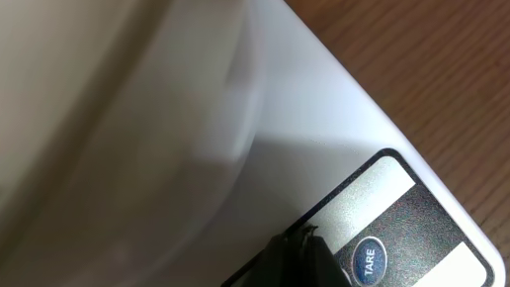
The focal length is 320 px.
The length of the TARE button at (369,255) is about 15 millimeters.
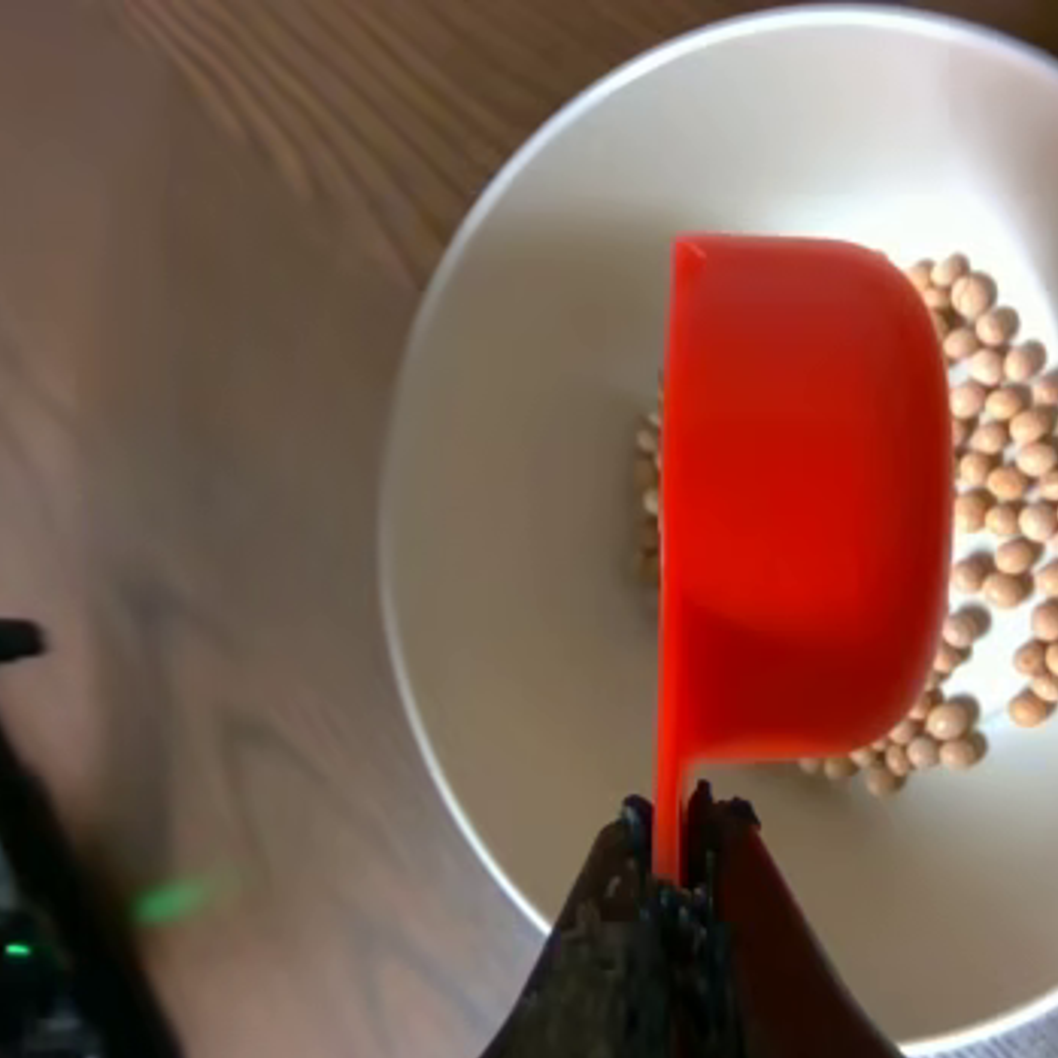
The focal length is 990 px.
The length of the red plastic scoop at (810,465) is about 53 millimeters.
